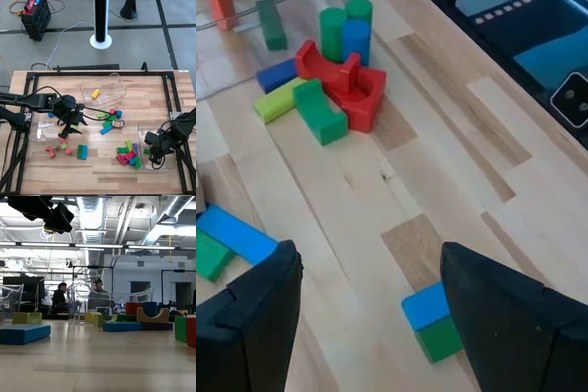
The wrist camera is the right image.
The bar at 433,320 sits 27.2 cm from the camera.
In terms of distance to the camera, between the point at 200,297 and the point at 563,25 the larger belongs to the point at 563,25.
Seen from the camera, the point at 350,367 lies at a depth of 26.1 cm.
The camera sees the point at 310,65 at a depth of 36.1 cm.
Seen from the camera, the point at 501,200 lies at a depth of 34.8 cm.
